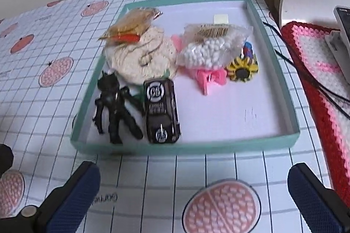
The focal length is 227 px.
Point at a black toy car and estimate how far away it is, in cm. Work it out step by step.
Location: (161, 111)
Edge pixels: (155, 79), (165, 143)
Apparent size = sqrt((165 - 155)^2 + (143 - 79)^2) = 65 px
Actual size ≈ 6.5 cm
Depth = focal length * actual size / apparent size = 227 * 6.5 / 65 = 22.7 cm
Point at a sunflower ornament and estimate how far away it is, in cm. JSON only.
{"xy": [242, 69], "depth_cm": 25.6}
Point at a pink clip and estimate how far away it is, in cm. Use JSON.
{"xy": [210, 78], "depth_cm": 26.7}
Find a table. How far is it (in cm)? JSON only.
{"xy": [151, 191], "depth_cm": 20.1}
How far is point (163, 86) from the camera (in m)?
0.23
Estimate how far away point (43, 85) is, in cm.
31.3
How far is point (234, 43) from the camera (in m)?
0.24
